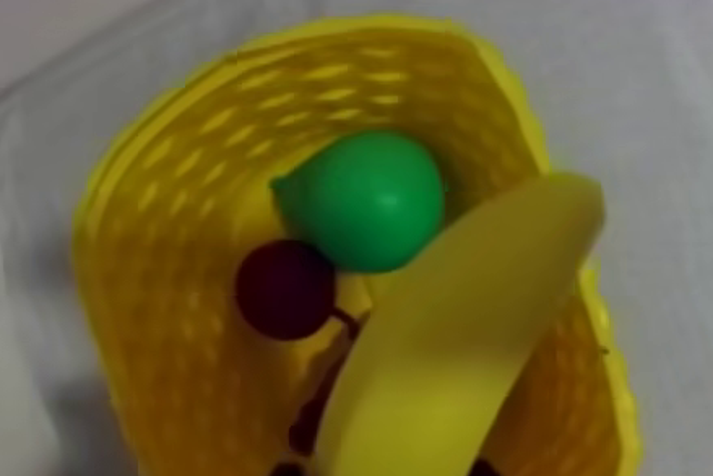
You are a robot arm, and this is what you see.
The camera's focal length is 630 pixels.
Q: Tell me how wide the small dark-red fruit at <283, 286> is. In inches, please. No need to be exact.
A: Something like 2 inches.
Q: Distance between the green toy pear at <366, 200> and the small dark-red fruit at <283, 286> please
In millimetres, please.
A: 60 millimetres or so.
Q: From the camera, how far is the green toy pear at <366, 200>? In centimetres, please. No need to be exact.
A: The camera is 27 centimetres from the green toy pear at <366, 200>.
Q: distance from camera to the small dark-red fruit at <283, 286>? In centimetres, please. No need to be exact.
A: Approximately 30 centimetres.
